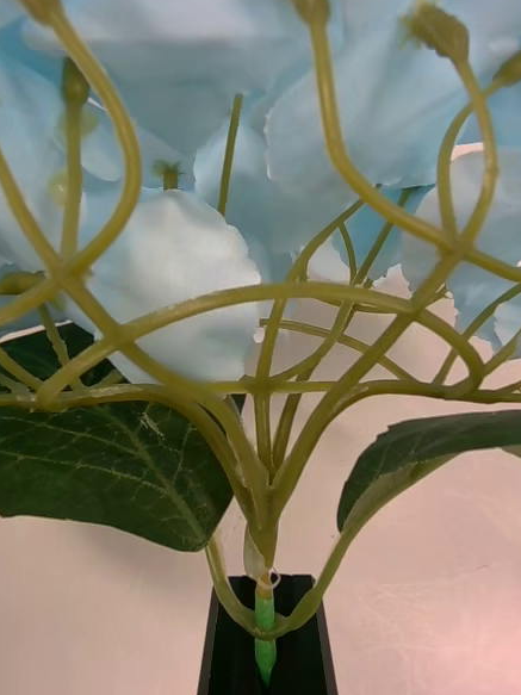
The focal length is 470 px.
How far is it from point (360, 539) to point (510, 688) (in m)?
0.07

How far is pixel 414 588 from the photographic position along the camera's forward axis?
6.30 inches

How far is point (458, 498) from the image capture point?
6.28 inches

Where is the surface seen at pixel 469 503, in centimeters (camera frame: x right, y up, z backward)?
(7.2, -5.4, -15.9)

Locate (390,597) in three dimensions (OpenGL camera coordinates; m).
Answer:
(0.045, -0.087, -0.161)

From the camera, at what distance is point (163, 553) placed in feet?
0.56

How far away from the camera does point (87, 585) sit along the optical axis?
172mm

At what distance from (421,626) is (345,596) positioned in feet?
0.09

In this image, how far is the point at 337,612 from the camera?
0.533 ft

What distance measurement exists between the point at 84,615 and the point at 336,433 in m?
0.12

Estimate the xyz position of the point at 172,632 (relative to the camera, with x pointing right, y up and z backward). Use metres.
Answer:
(-0.032, -0.105, -0.168)

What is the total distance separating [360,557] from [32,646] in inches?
5.06

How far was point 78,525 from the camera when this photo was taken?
0.566 feet

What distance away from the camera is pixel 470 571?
0.16 metres

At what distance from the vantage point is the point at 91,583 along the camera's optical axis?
17.2cm

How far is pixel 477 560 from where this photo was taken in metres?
0.16

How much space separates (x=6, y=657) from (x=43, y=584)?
32 mm

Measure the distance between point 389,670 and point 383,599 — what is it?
25mm
